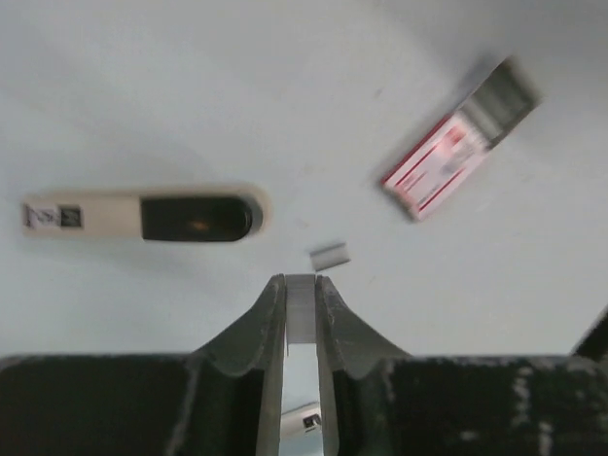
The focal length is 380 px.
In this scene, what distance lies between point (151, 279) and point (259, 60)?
172 mm

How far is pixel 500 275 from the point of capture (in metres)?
0.292

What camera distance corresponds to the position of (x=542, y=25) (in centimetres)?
26.7

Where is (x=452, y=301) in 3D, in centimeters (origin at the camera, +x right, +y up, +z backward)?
(11.5, -5.7, -29.2)

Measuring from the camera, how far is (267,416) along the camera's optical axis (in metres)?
0.066

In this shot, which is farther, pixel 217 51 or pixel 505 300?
pixel 505 300

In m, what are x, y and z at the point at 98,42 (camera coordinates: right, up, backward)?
(-0.135, 0.123, -0.250)

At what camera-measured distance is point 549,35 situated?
0.268 metres

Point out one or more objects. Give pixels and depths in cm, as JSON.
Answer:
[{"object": "box", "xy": [457, 151], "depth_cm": 27.1}, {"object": "stapler", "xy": [142, 216], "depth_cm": 21.9}]

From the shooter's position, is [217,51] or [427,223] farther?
[427,223]

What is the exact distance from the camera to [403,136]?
271 millimetres

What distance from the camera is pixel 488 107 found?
10.64 inches

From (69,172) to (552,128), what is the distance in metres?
0.347

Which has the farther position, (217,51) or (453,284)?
(453,284)

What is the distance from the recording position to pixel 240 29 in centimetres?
25.4

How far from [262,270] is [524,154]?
21.2 cm

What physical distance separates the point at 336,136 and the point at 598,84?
0.198 m

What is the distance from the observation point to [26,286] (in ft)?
0.884
